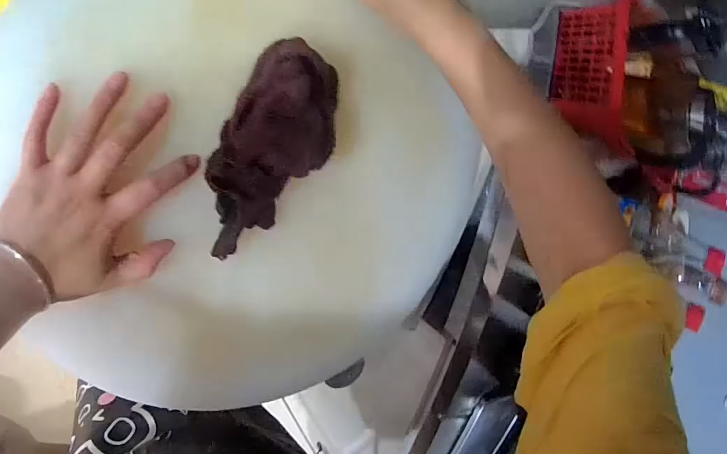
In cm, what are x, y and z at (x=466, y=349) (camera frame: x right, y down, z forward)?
(14.3, 16.2, 56.0)

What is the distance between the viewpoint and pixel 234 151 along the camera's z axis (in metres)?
0.241

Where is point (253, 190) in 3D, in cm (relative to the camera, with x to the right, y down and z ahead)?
(-6.9, -2.4, 26.8)

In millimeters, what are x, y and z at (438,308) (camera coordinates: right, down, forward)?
(115, 121, 642)

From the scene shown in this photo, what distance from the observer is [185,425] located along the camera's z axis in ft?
1.392

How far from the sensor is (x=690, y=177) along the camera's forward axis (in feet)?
1.767

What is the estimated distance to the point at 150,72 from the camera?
0.767ft

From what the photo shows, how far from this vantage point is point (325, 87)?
261mm

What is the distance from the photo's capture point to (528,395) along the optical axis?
247mm

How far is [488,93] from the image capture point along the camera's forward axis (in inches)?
10.25

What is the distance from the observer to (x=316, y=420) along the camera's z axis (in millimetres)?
878

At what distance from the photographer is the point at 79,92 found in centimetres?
21.3
